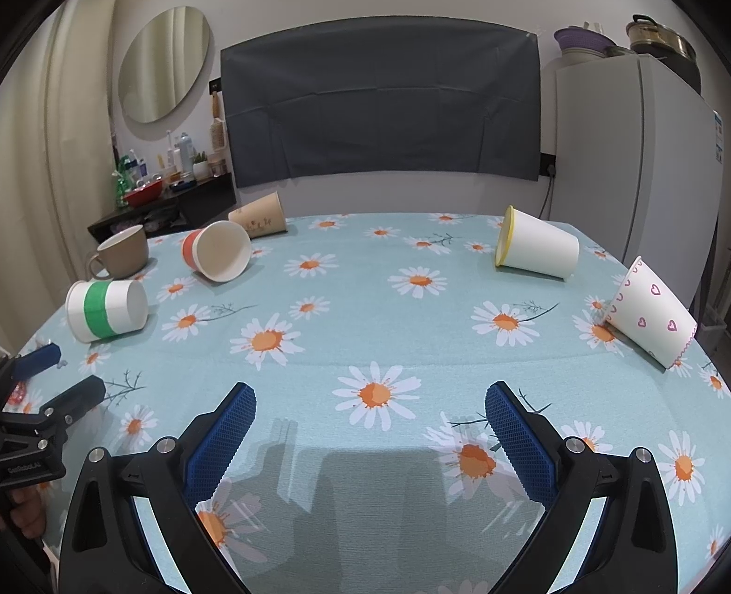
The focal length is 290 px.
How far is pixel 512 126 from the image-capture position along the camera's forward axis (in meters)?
0.778

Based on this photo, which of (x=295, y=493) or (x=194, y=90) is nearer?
(x=295, y=493)

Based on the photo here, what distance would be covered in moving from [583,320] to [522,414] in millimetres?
209

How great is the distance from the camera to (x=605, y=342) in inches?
7.43

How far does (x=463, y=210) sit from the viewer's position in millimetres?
974

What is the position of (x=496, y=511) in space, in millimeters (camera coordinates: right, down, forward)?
(65, 106, 101)

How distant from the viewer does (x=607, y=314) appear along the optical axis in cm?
19.4

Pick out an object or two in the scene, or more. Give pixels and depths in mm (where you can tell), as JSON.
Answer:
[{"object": "brown paper cup", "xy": [258, 218], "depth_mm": 410}, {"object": "orange-banded cup", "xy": [218, 250], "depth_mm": 307}, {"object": "heart-print cup", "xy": [649, 312]}, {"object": "yellow-rimmed white cup", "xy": [535, 249], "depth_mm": 265}, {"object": "fridge", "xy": [637, 181]}, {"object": "green band", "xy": [97, 310]}]

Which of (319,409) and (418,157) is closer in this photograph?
(319,409)

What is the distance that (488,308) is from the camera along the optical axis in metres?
0.245

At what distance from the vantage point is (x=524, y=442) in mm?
73

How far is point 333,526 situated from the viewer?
104 mm

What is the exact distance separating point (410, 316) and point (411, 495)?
0.151m

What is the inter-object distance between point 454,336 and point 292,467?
0.151 metres

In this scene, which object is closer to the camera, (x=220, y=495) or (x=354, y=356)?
(x=220, y=495)

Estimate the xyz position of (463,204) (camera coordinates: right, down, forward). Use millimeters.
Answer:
(354, -335, 961)

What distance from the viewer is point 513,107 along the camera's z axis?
0.741 m

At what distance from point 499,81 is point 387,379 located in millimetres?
1046
